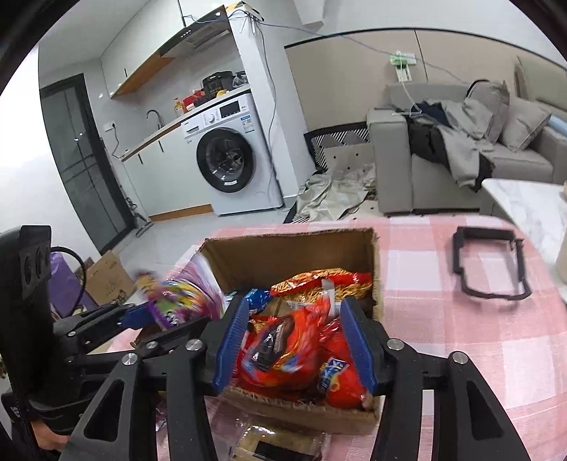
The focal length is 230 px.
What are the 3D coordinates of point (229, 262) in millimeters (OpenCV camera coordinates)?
(-72, 42, 297)

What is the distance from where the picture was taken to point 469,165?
82.8cm

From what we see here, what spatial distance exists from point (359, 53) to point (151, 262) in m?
2.461

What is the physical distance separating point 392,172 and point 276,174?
2.846 ft

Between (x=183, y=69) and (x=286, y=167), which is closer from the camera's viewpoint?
(x=286, y=167)

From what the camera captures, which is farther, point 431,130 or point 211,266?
point 431,130

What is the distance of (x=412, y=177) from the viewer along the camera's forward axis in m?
1.068

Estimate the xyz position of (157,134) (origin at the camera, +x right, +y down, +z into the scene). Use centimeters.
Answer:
(-121.7, -94.2, 183.0)

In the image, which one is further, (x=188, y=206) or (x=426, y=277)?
(x=188, y=206)

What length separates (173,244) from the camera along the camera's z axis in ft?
6.191

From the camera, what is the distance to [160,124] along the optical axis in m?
2.367

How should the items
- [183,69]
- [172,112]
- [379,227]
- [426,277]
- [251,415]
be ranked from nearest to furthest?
1. [251,415]
2. [426,277]
3. [379,227]
4. [183,69]
5. [172,112]

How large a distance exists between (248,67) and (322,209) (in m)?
1.119

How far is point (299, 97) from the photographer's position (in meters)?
1.764

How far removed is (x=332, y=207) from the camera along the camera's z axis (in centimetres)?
152.9

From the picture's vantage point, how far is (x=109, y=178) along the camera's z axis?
2.120 meters

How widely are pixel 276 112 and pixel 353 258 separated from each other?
144.6 centimetres

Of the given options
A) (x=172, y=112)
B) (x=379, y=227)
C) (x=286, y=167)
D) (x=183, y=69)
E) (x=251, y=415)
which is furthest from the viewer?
(x=172, y=112)

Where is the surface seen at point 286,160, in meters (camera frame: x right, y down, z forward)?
(0.018, -0.504, 1.597)

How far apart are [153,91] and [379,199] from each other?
9.281ft

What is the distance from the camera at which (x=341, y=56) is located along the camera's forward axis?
1427mm

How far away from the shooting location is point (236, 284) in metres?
0.319

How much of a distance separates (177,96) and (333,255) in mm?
2734
